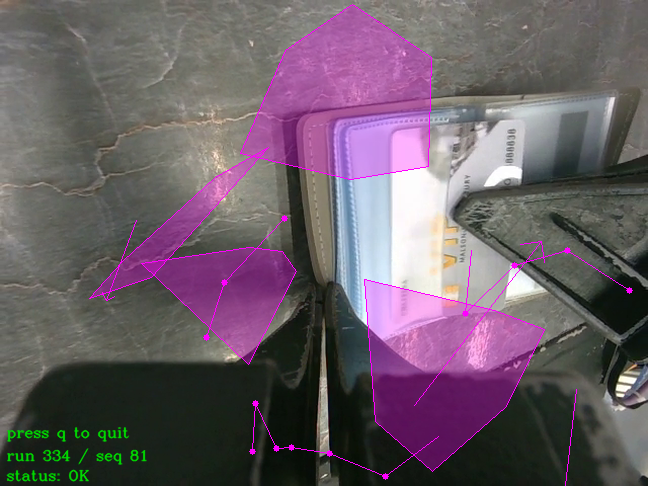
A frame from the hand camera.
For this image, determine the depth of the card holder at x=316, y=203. Roughly 5.4 inches.
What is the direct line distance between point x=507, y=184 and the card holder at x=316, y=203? Around 3.2 inches.
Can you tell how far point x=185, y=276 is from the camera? It's roughly 5.0 inches from the lens.
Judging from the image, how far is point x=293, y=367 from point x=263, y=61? Estimated: 3.5 inches.
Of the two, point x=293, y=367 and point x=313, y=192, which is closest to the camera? Looks like point x=293, y=367.
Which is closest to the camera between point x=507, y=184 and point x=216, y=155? Should be point x=216, y=155.
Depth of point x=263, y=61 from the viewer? Approximately 4.6 inches.
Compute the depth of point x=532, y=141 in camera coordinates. Approximately 6.4 inches.
